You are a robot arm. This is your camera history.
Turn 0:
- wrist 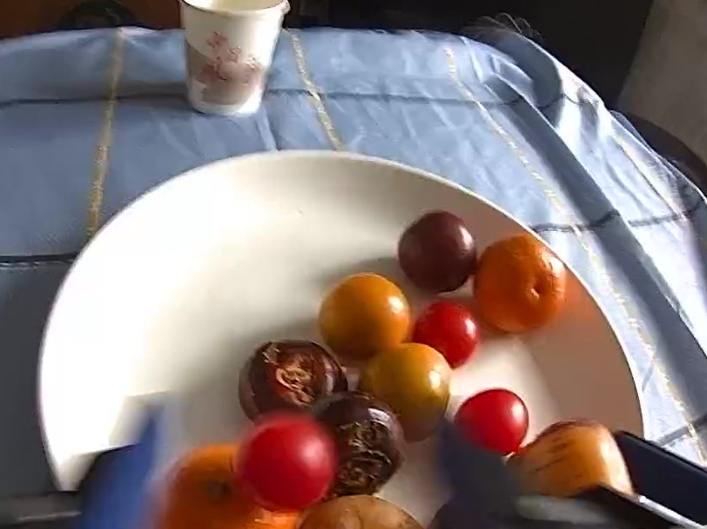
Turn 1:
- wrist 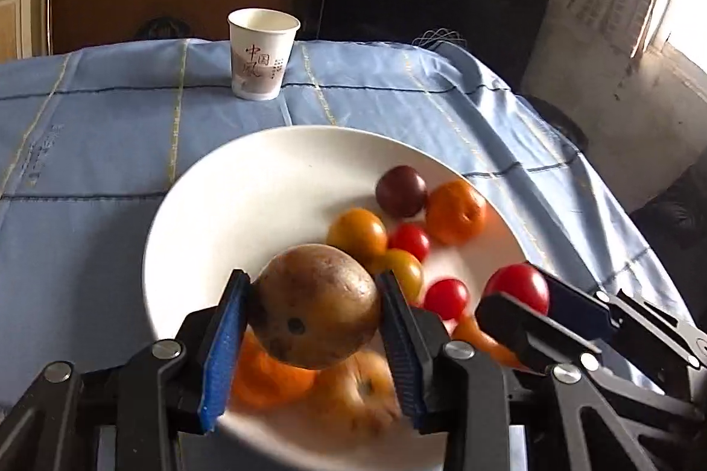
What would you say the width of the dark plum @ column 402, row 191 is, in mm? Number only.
38
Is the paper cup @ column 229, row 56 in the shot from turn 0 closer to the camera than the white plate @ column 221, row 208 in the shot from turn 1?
No.
